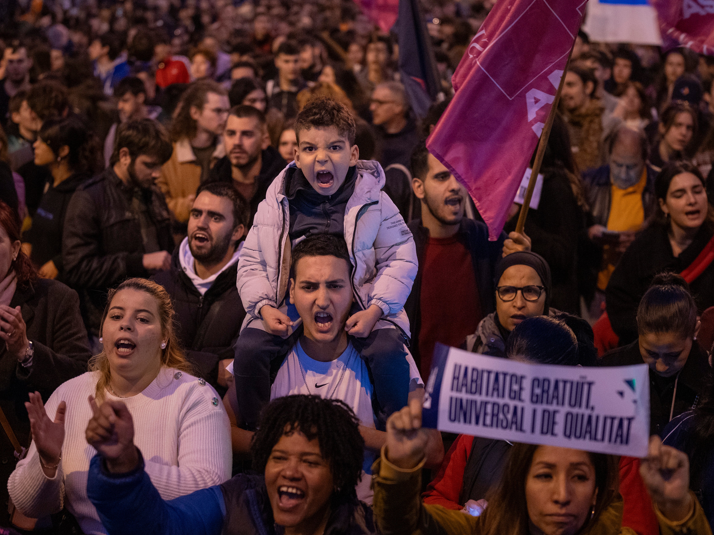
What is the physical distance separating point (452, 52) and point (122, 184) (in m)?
7.81

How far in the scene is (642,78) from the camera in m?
13.0

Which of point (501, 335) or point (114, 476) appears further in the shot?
point (501, 335)

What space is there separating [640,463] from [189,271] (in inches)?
105

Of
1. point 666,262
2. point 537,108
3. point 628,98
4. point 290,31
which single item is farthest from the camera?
point 290,31

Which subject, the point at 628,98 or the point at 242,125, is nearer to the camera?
the point at 242,125

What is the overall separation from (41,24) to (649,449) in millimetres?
20032

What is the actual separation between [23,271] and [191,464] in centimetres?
160

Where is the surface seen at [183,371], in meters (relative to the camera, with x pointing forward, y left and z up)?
(3.64, 0.65, -0.39)

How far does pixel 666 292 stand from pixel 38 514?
100 inches

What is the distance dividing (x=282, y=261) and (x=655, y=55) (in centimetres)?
1275

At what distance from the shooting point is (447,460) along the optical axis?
366 centimetres

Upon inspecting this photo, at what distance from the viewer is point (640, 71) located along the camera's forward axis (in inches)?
489

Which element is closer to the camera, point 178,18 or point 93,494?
point 93,494

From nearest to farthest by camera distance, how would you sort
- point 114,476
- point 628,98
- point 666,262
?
point 114,476
point 666,262
point 628,98

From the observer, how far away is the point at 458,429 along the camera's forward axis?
259 centimetres

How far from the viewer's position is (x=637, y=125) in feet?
30.6

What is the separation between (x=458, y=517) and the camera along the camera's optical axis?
2933mm

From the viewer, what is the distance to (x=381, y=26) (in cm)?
965

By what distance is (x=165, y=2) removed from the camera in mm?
31186

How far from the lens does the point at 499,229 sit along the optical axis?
4270 millimetres

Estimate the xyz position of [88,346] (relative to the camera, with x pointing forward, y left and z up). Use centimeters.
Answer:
(455, 125, -37)

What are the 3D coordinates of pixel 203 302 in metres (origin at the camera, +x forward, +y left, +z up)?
(4.80, 0.75, -0.17)
